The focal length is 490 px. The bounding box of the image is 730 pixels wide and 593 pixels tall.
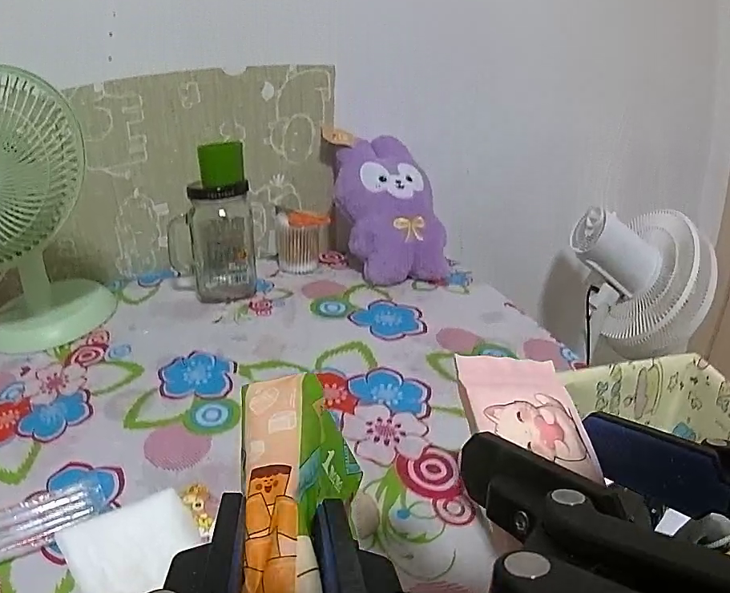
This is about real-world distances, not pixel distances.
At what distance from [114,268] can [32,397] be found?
0.292 metres

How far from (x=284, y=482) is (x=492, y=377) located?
7.8cm

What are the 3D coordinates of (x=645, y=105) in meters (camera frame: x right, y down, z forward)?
(0.604, -0.423, 0.870)

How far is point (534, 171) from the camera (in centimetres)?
83.4

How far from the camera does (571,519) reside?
0.075 meters

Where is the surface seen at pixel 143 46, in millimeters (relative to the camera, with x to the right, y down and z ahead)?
(-266, -341, 541)

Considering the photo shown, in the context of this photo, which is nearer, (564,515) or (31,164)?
(564,515)

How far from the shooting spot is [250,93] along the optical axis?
62.2 cm

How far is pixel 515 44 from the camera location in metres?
0.727

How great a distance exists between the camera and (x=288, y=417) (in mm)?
122

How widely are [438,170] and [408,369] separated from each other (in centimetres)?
41.9

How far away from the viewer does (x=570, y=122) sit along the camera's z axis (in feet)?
2.695

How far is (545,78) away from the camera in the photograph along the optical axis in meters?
0.770

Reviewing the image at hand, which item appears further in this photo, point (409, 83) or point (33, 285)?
point (409, 83)

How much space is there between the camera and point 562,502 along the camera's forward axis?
82 millimetres

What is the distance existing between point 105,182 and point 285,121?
0.260 metres

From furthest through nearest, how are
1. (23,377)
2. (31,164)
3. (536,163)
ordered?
(536,163) > (23,377) > (31,164)

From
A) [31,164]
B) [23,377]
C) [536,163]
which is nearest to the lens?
[31,164]

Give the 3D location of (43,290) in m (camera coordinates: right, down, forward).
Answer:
(-0.374, -0.020, 0.494)

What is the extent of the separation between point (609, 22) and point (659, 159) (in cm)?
32.6

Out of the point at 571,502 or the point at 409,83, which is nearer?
the point at 571,502

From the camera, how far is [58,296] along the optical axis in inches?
21.10
